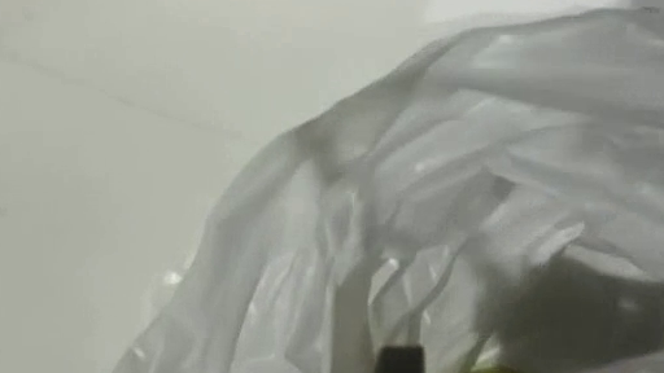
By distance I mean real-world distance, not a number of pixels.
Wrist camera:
the spot at pixel <579, 285> distance from the spot at pixel <52, 371>: 15.3 cm.
the spot at pixel <52, 371> z-depth: 28.8 cm.
the spot at pixel <135, 268> / the spot at pixel <589, 23> distance: 14.4 cm.
Euclidean the spot at pixel <656, 297>–the spot at pixel <346, 354>: 8.2 cm.
the spot at pixel <29, 42> depth (from camera): 26.3 cm.
distance from camera to the spot at pixel <135, 268>: 27.5 cm.
more remote of the spot at pixel <589, 23> and the spot at pixel <656, 297>: The spot at pixel <656, 297>.
